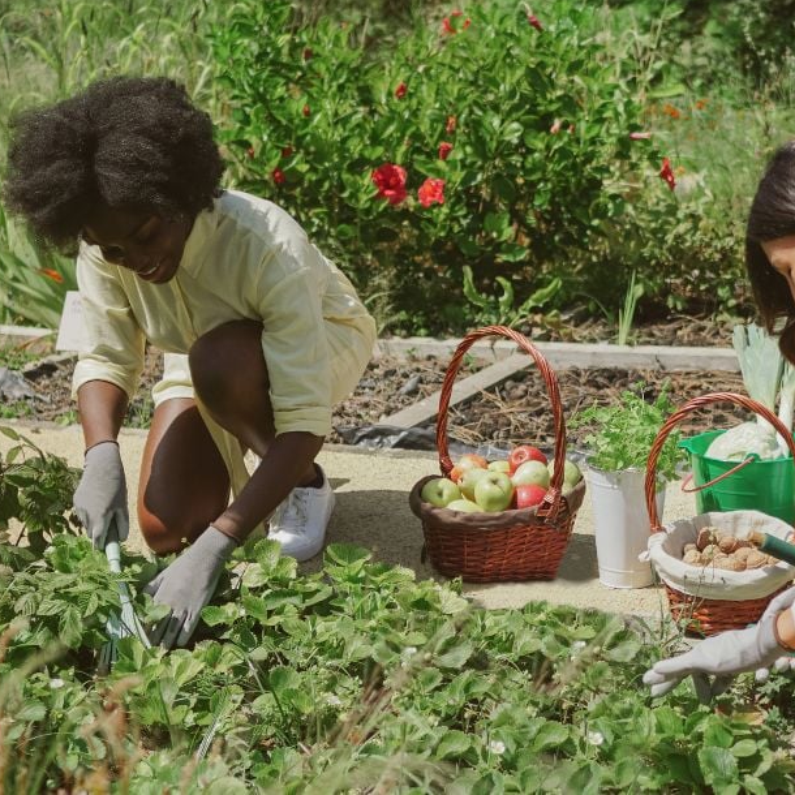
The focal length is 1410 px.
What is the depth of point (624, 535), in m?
3.26
